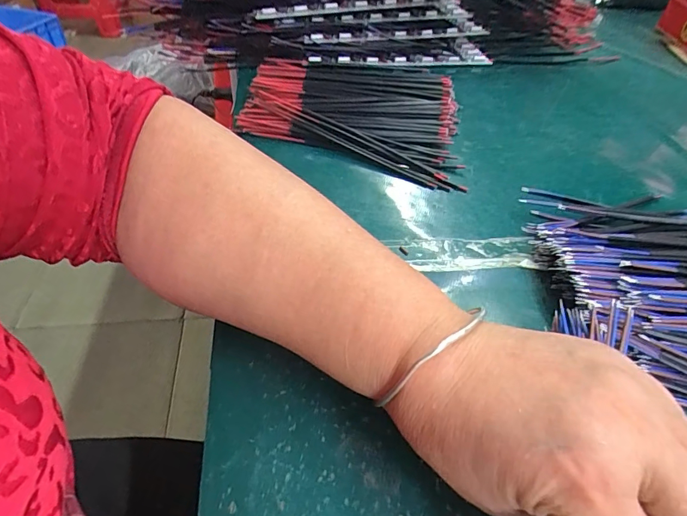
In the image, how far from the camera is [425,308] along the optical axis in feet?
0.643

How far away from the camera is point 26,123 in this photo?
0.618 ft

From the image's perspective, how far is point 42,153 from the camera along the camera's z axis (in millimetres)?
194

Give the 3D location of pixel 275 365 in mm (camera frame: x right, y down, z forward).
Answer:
(-37, 59, 235)

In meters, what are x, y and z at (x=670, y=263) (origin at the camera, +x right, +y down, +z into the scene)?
(0.205, 0.004, 0.268)

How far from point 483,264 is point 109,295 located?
1.018 m

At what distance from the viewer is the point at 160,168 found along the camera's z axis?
0.722ft

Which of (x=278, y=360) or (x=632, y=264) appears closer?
(x=278, y=360)

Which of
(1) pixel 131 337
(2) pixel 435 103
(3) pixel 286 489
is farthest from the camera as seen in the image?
(1) pixel 131 337

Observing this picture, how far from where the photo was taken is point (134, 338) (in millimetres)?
1051

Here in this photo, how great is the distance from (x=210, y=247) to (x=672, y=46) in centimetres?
78.3

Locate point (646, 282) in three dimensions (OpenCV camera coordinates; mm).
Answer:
(180, 15, 255)

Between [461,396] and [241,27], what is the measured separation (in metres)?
0.458

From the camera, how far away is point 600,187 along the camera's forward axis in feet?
1.284

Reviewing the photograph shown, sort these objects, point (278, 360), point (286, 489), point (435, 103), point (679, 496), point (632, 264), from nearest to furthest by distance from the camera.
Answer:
point (679, 496) < point (286, 489) < point (278, 360) < point (632, 264) < point (435, 103)

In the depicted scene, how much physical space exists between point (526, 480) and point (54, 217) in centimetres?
23.5

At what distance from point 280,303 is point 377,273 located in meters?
0.048

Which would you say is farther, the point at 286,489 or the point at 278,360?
the point at 278,360

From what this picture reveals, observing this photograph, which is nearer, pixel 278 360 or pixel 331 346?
pixel 331 346

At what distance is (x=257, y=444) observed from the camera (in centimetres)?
20.7

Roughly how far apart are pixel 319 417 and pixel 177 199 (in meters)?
0.132

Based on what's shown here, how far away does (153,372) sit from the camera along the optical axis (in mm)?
1038

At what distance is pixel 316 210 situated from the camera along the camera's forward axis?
0.226 m
